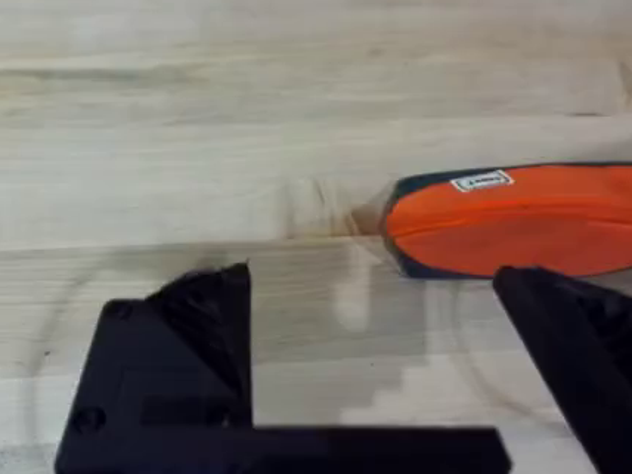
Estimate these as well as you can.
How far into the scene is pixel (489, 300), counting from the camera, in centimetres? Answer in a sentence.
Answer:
The range from the camera to pixel (489, 300) is 43.1cm.
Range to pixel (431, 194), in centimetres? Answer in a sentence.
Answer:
The z-distance from the camera to pixel (431, 194) is 38.3cm.
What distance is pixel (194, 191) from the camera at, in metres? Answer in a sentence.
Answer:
Pixel (194, 191) sits 0.400m from the camera.
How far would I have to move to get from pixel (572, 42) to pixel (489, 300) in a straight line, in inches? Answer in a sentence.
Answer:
The estimated distance from pixel (489, 300) to pixel (572, 42) is 8.8in.
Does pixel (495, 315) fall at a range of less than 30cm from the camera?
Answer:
no
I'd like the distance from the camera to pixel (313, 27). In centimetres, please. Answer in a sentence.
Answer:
Along the camera's viewing axis, pixel (313, 27) is 43.0cm out.
